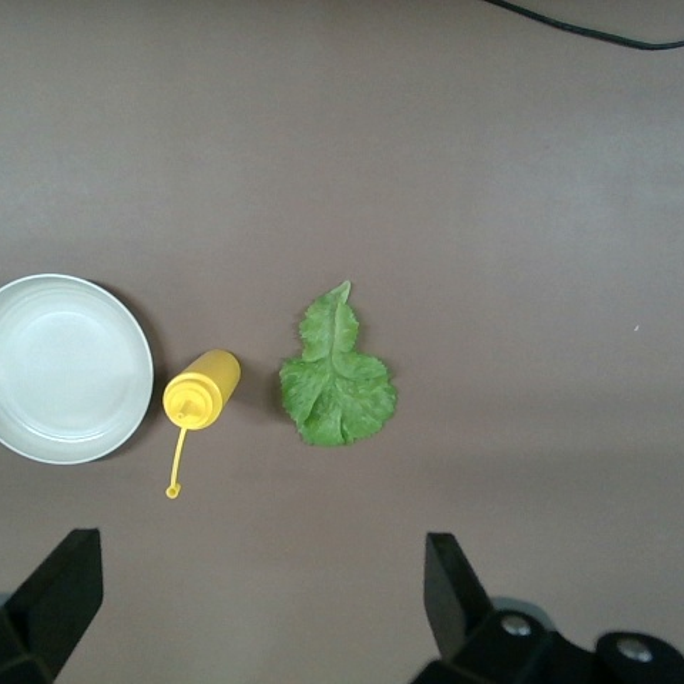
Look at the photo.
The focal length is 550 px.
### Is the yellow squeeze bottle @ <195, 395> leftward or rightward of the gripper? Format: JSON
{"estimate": "left"}

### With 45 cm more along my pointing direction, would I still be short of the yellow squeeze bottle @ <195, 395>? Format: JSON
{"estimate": false}

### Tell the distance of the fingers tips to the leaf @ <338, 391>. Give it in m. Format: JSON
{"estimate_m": 0.407}

